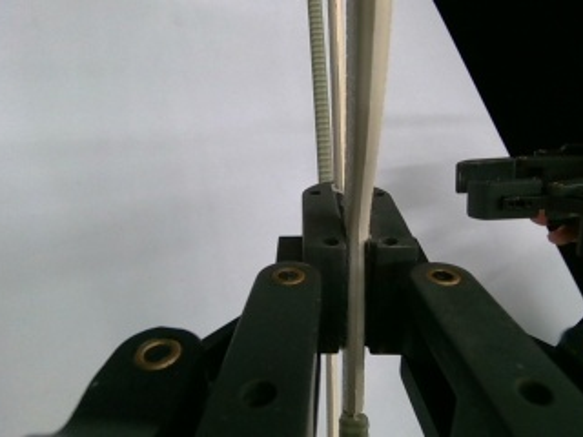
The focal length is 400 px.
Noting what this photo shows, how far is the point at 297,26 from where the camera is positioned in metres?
0.349

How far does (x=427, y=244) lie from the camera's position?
0.344 m

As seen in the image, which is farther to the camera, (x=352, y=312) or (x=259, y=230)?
(x=259, y=230)

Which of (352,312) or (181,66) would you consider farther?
(181,66)

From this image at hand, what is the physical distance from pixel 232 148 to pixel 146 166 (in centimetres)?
5.8

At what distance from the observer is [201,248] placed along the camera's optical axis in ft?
0.744

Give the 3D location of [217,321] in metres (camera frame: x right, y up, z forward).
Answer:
(-0.039, -0.056, 0.217)

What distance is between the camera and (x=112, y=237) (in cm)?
20.2

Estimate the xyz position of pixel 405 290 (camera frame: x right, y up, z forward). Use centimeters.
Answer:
(2.3, -1.5, 8.0)

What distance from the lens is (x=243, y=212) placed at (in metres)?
0.250

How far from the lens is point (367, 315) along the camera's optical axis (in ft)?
0.293

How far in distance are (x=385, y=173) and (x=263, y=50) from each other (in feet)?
0.473

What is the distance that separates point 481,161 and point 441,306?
0.800ft

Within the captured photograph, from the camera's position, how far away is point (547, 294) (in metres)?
0.441

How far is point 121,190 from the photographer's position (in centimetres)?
21.3

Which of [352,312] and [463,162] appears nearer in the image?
[352,312]

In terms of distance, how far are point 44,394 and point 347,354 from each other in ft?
0.463

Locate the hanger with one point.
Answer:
[367,110]
